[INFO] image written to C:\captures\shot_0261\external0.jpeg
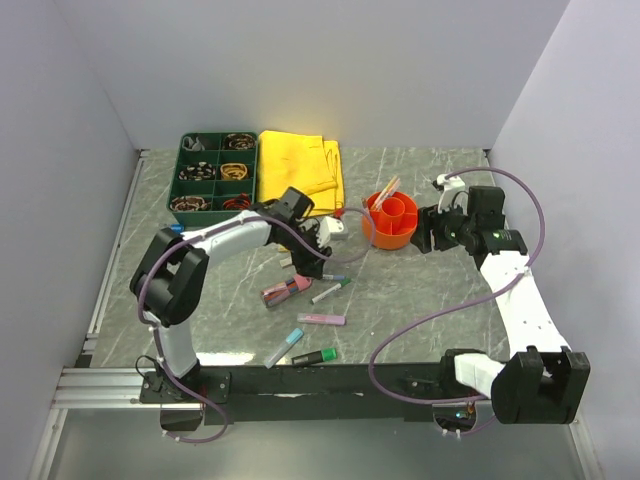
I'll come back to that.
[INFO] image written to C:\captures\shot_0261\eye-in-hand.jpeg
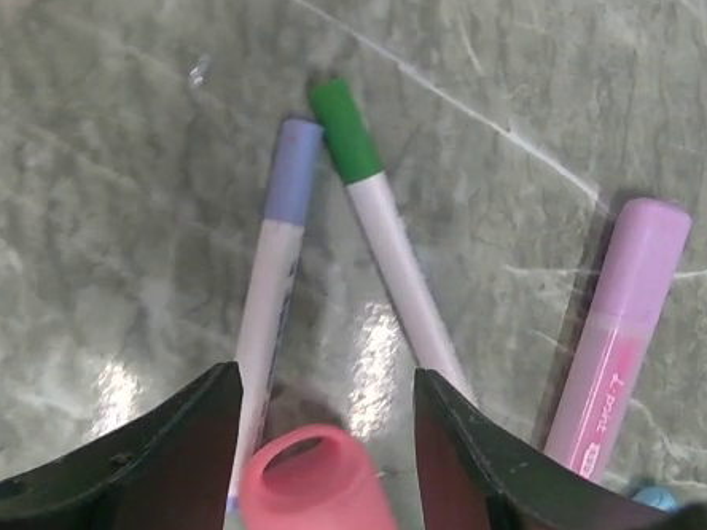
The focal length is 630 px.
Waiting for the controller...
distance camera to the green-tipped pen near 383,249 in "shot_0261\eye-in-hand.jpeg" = 7.8 in
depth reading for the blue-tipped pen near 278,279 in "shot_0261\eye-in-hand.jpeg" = 7.6 in
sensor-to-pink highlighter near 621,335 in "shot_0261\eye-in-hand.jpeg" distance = 8.2 in
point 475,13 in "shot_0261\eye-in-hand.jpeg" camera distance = 8.0 in
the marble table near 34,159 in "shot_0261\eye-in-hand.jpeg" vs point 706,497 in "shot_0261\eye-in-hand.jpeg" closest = the marble table near 34,159 in "shot_0261\eye-in-hand.jpeg"
